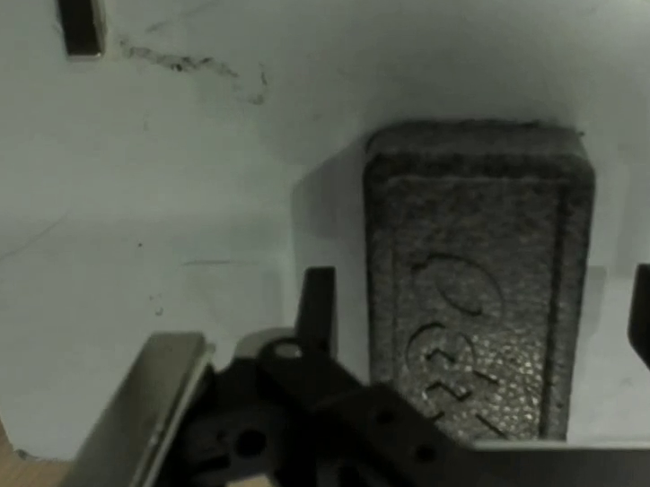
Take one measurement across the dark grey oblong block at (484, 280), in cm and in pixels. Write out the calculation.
True size ≈ 5.0 cm
Opposite edges: (367, 280), (584, 280)
Size in the image = 584 - 367 = 217 px
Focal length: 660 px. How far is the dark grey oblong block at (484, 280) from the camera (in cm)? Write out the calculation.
Distance = focal length · true size / size in the image = 660 · 5.0 / 217 = 15.2 cm
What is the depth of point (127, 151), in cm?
18.8
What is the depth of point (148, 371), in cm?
10.8
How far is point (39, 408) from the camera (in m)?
0.23
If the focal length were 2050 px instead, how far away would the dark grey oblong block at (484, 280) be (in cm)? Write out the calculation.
Distance = focal length · true size / size in the image = 2050 · 5.0 / 217 = 47.2 cm
